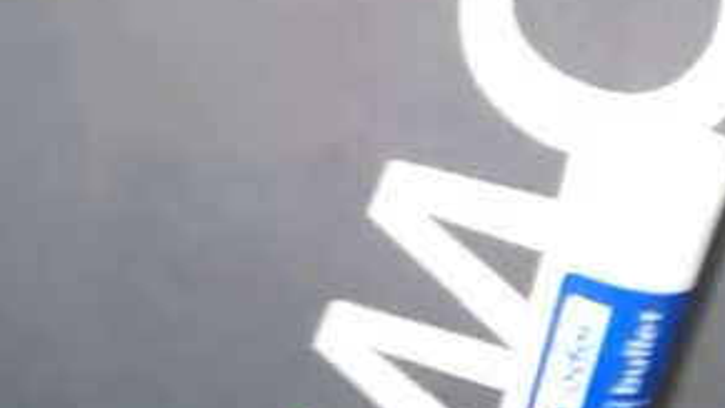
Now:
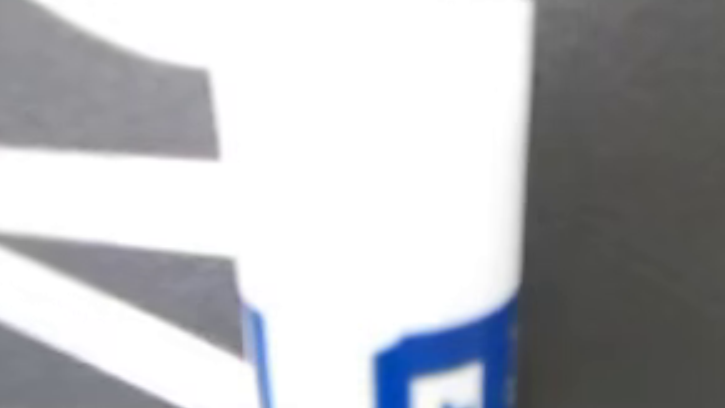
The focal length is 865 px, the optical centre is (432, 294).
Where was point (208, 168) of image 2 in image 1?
[552, 203]
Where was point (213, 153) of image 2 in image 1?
[556, 195]
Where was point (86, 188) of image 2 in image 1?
[489, 203]
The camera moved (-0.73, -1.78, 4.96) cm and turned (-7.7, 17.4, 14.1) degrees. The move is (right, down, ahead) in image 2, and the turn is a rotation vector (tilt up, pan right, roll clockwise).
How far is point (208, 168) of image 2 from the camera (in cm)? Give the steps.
Same point in image 1: (552, 203)
Lens distortion: small
Without the rotation = (552, 203) rotated by (7.7, -17.4, -14.1) degrees = (248, 87)
Parallax in y = 87 - 168 = -81 px
Pixels from centre = 87 - 294 = -207 px
Depth = (focal length * move down - pixels from centre * move ahead) / parallax = (865 * (-1.78) - (-207) * 4.96) / (-81) = (-1539.7 - (-1026.72)) / (-81) = -512.98 / (-81) = 6.3 cm
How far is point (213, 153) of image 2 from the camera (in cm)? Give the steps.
Same point in image 1: (556, 195)
Lens distortion: small
Without the rotation = (556, 195) rotated by (7.7, -17.4, -14.1) degrees = (249, 78)
Parallax in y = 78 - 153 = -75 px
Pixels from centre = 78 - 294 = -216 px
Depth = (focal length * move down - pixels from centre * move ahead) / parallax = (865 * (-1.78) - (-216) * 4.96) / (-75) = (-1539.7 - (-1071.36)) / (-75) = -468.34 / (-75) = 6.2 cm
